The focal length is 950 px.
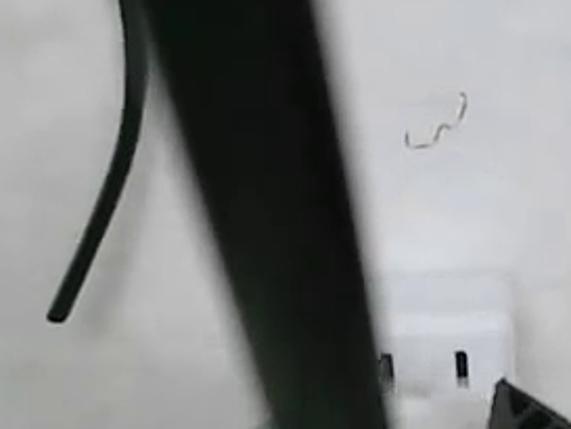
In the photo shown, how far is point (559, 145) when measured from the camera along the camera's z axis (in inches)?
5.90

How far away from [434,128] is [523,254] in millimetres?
27

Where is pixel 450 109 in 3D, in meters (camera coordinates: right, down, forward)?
(0.026, -0.017, 0.150)

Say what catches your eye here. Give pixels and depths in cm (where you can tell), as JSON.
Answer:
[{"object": "black cable", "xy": [233, 141]}, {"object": "small white plug", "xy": [446, 344], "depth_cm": 14.4}]

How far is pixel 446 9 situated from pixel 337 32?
0.056ft

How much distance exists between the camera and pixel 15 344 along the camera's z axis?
0.179 metres

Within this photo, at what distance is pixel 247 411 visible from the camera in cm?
17.8

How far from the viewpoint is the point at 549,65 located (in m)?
0.145

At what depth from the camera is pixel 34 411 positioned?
0.185m

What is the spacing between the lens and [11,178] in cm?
16.5

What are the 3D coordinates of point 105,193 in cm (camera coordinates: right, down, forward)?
(-2.9, -0.3, 16.1)

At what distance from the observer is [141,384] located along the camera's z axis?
0.588ft

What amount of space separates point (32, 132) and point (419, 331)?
71 mm

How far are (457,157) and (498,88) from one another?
13 millimetres

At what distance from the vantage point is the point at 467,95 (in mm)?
149
